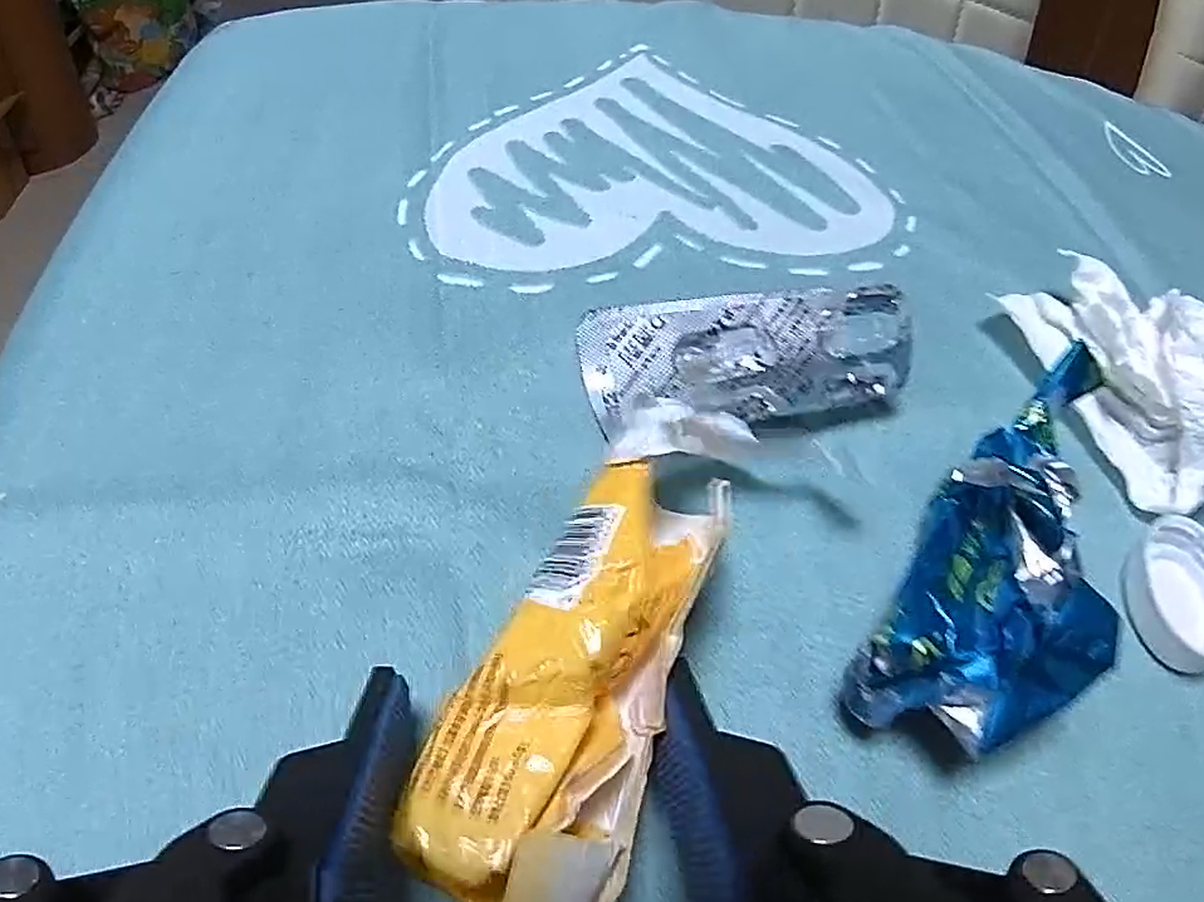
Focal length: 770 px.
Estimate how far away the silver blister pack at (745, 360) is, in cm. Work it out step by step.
Physical span ~ 3.0 cm
Edge pixels: (740, 293), (751, 432)
Apparent span = sqrt((751 - 740)**2 + (432 - 293)**2) = 139 px
Distance from the camera = focal length * physical span / apparent span = 770 * 3.0 / 139 = 16.6 cm
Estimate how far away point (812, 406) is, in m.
0.17
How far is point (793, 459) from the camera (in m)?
0.17
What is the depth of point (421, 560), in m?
0.15
